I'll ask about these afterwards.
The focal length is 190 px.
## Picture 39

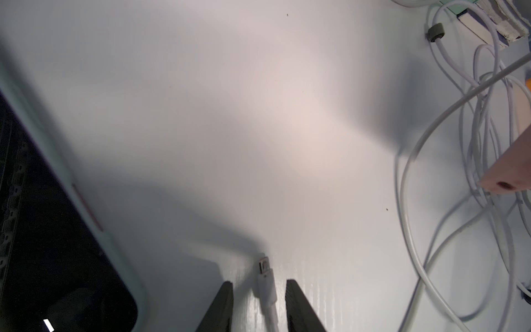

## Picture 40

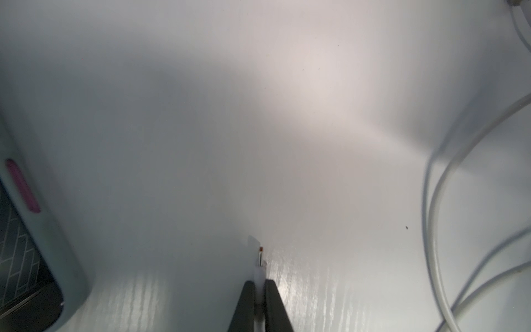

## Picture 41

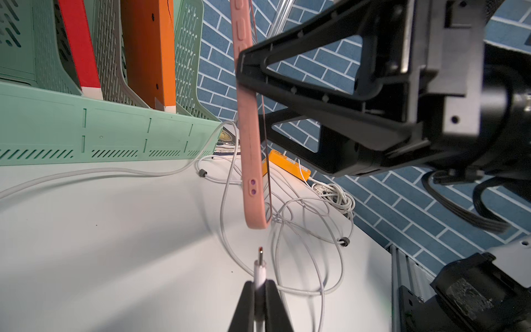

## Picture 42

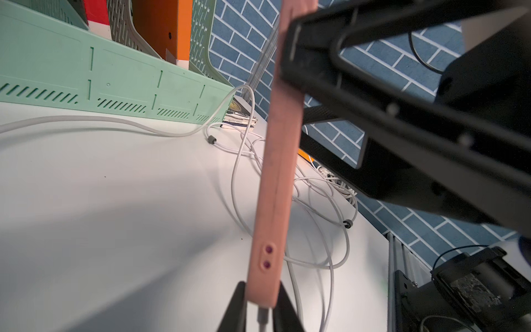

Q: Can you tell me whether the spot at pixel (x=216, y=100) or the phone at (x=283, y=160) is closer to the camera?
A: phone at (x=283, y=160)
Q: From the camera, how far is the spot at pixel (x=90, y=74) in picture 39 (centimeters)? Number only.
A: 8.3
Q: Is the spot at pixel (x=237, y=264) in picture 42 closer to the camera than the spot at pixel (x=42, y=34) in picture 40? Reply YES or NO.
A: NO
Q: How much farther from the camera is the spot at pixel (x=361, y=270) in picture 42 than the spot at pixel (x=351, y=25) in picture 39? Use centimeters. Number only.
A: 17.4
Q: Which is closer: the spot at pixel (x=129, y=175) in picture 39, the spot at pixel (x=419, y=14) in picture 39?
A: spot at pixel (x=129, y=175) in picture 39
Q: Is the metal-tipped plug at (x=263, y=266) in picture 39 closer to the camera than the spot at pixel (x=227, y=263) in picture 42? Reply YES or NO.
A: YES
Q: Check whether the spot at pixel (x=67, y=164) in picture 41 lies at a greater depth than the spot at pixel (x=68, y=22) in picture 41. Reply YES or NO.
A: YES
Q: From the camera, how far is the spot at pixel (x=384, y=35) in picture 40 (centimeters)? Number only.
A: 11.8
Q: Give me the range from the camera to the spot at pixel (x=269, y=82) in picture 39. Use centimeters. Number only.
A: 12.1
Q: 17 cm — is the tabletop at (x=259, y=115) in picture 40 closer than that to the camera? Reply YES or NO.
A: YES
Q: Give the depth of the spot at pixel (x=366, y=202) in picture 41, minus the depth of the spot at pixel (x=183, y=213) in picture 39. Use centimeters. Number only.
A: 50.6
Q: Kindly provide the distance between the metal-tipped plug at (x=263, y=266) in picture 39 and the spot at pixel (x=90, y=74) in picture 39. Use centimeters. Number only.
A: 12.1
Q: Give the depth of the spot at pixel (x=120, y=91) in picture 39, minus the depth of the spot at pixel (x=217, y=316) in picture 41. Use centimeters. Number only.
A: -9.7
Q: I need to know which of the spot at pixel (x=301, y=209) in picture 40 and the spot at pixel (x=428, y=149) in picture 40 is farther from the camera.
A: spot at pixel (x=428, y=149) in picture 40
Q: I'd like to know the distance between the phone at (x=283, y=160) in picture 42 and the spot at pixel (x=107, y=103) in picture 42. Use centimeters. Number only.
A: 28.2
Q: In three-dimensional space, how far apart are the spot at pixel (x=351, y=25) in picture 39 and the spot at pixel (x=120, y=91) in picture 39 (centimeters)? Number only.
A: 18.2
